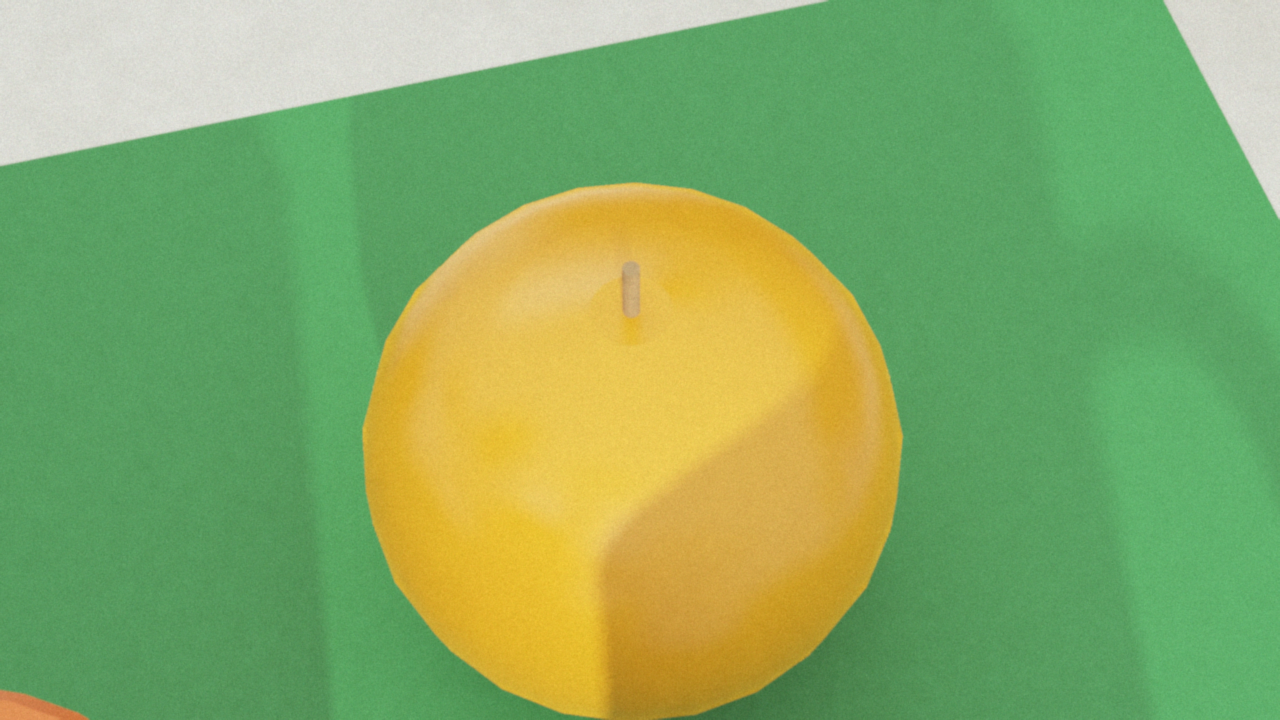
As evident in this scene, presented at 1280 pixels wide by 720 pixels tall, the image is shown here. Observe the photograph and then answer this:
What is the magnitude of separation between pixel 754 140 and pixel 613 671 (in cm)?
14.4

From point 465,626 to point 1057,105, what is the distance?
0.178 meters

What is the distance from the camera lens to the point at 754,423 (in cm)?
30.8

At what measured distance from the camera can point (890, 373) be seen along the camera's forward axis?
0.398 m

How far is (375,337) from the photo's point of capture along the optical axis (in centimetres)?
40.2

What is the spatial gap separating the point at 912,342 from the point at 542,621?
0.117 m

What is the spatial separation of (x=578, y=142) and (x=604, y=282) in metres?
0.117

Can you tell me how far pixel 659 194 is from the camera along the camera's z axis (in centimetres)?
33.3

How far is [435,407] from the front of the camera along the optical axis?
315 mm

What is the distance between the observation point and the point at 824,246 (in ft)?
1.357

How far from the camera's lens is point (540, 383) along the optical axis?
0.308 meters

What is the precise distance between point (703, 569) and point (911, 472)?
89mm

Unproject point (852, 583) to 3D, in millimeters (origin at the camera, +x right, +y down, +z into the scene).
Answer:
(32, 33, 328)

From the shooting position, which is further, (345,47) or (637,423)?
(345,47)

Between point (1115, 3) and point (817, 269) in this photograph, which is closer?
point (817, 269)

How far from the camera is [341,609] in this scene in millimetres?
372

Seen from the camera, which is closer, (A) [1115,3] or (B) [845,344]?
(B) [845,344]

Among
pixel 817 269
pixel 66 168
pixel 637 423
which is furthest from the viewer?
pixel 66 168

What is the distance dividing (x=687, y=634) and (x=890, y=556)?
0.246 feet

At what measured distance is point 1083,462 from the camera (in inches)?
15.26

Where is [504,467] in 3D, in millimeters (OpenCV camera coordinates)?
(-19, 15, 307)

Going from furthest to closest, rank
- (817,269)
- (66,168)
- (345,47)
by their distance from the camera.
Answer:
(345,47)
(66,168)
(817,269)

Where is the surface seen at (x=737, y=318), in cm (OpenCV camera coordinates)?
(1.4, -0.6, 31.4)
